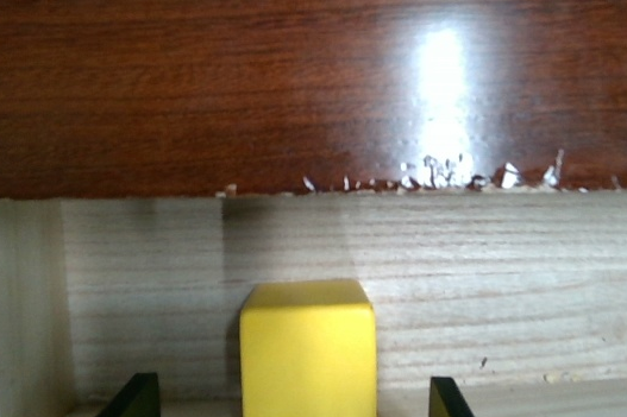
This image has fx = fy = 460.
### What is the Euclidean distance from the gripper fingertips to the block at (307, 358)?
0.4 inches

